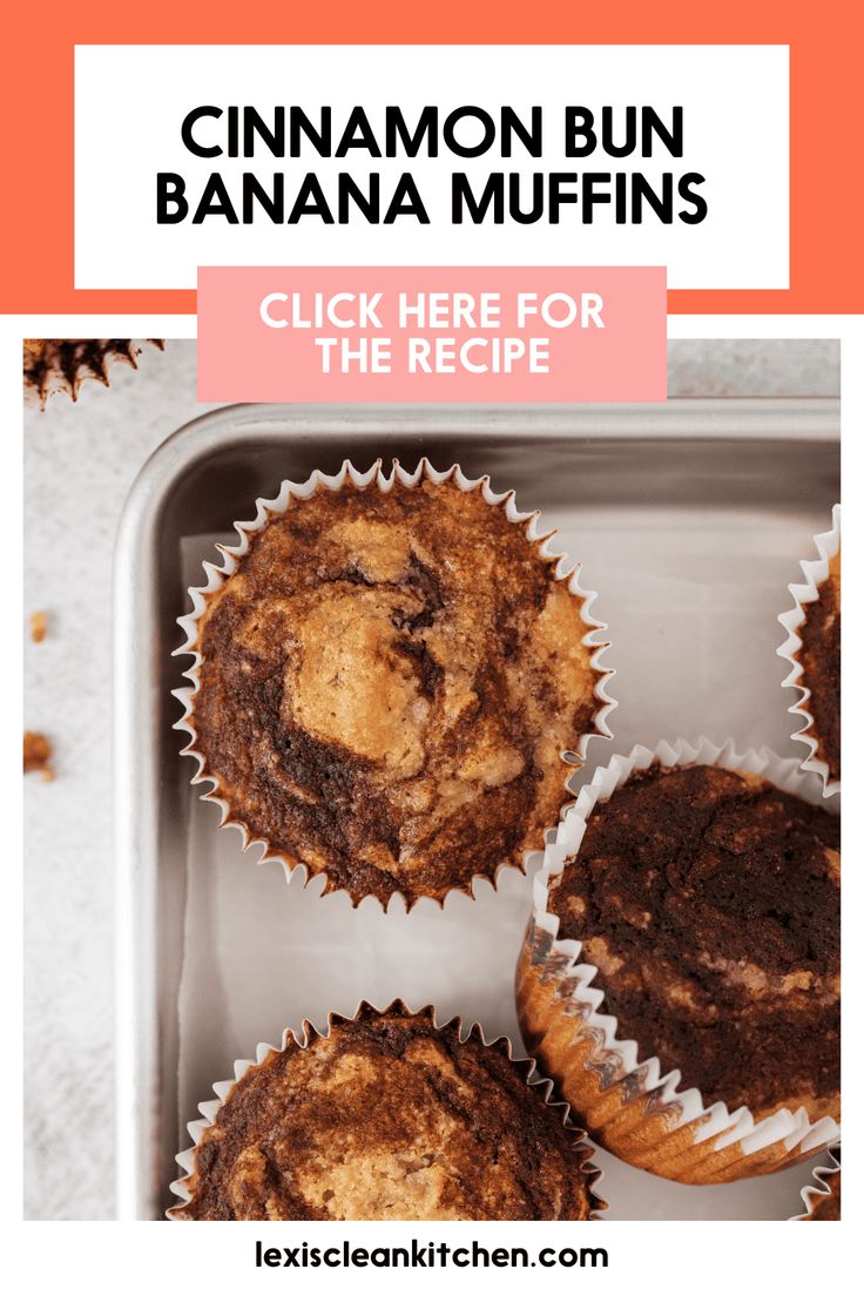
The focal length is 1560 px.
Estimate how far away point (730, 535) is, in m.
0.300
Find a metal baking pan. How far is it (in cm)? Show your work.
Position in the image: (672, 652)
Edge pixels: (121, 1216), (736, 399)
Size in the image = √((736 − 121)² + (1216 − 399)²) = 1023 px
Physical size ≈ 19.0 cm
Distance = focal length × physical size / size in the image = 1560 × 19.0 / 1023 = 29.0 cm
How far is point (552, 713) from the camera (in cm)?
25.8
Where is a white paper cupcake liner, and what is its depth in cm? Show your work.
Position in the image: (614, 1060)
Edge pixels: (611, 761), (668, 1176)
Size in the image = √((668 − 611)² + (1176 − 761)²) = 419 px
Physical size ≈ 6.9 cm
Distance = focal length × physical size / size in the image = 1560 × 6.9 / 419 = 25.7 cm
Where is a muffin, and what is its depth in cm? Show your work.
Position in the image: (690, 970)
Edge pixels: (679, 1175), (706, 763)
Size in the image = √((706 − 679)² + (1175 − 763)²) = 413 px
Physical size ≈ 6.7 cm
Distance = focal length × physical size / size in the image = 1560 × 6.7 / 413 = 25.3 cm
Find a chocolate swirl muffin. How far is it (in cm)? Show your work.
Position in the image: (395, 688)
Edge pixels: (383, 490), (410, 902)
Size in the image = √((410 − 383)² + (902 − 490)²) = 413 px
Physical size ≈ 6.8 cm
Distance = focal length × physical size / size in the image = 1560 × 6.8 / 413 = 25.7 cm
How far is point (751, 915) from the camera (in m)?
0.255
